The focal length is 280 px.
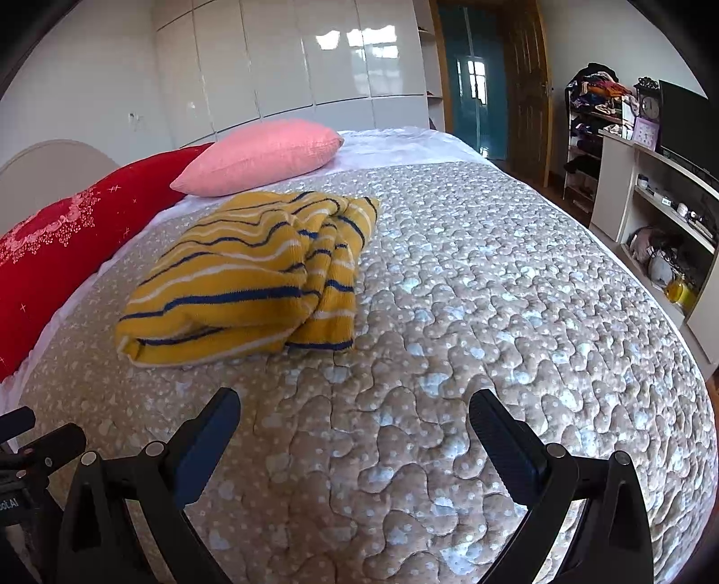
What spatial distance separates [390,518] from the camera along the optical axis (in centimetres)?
10.0

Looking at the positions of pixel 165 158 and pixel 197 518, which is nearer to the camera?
pixel 197 518

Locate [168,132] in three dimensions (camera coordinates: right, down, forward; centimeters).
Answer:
(-162.2, -153.7, 162.2)

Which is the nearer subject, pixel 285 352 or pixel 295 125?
pixel 285 352

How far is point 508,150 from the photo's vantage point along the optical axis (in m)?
2.597

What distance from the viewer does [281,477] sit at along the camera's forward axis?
0.396 feet

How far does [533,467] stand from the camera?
55mm

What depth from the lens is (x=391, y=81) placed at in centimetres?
159.1

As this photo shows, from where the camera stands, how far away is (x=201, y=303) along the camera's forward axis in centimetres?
14.9

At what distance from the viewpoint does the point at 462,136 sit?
2.637 meters

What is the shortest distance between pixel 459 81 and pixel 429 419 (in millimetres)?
3494

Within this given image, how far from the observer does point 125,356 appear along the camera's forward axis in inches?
8.10

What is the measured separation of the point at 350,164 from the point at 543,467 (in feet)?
2.246

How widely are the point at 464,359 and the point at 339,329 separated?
3.16 inches

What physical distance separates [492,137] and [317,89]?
7.426 ft

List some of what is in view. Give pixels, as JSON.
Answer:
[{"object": "wardrobe", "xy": [315, 68]}, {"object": "door", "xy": [521, 81]}]

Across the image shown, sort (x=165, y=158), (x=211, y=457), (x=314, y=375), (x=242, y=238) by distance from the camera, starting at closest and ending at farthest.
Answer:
(x=211, y=457) → (x=314, y=375) → (x=242, y=238) → (x=165, y=158)

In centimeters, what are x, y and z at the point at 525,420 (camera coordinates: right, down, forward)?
(9.4, 6.1, 12.1)
